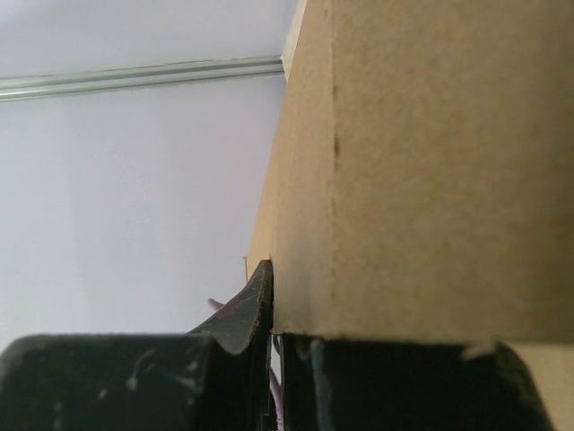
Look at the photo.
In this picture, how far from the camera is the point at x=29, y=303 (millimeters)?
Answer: Roughly 633 millimeters.
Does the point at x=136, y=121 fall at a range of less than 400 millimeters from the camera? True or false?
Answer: False.
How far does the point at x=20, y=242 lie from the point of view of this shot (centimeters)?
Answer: Close to 64.3 centimeters.
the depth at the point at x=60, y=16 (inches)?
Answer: 20.8 inches from the camera.
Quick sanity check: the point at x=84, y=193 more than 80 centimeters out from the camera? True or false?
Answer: False.
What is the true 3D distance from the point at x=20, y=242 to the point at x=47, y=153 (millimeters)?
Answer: 174 millimeters or so.
